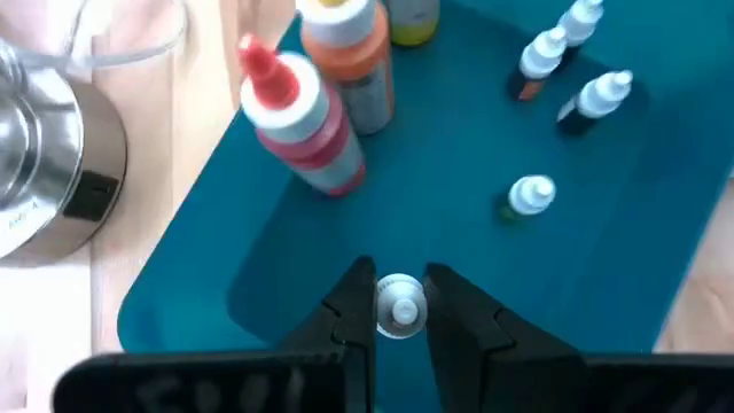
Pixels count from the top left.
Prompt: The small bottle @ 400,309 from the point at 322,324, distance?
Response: 1.3 in

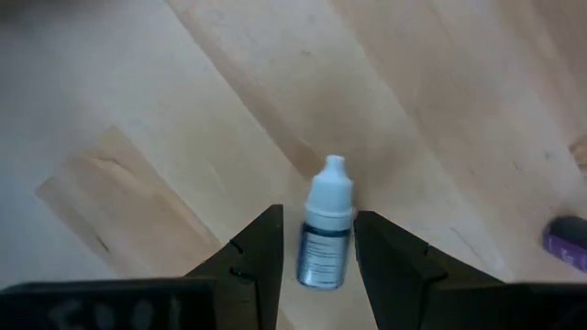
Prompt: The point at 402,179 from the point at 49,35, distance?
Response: 5.6 in

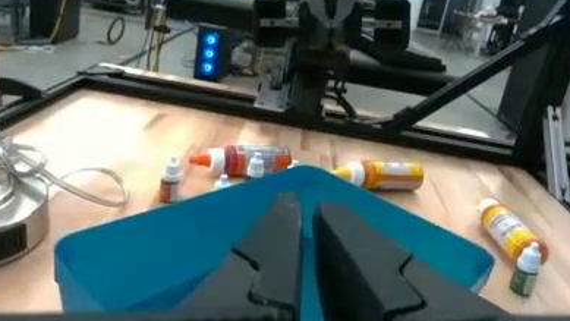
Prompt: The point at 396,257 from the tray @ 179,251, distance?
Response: 11.5 in

